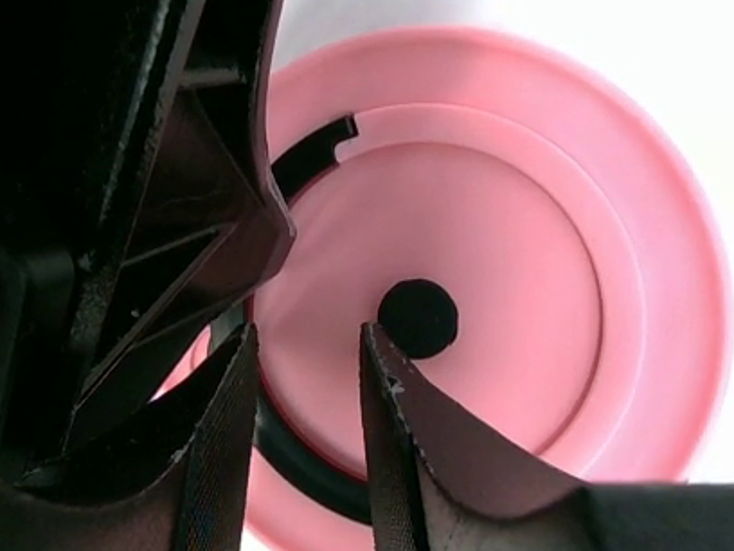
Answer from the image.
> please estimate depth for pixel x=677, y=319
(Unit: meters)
0.14 meters
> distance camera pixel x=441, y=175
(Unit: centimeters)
15 centimeters
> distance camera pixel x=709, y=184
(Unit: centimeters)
16 centimeters
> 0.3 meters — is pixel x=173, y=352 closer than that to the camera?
Yep
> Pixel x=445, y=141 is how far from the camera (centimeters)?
15 centimeters
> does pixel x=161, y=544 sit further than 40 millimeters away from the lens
Yep
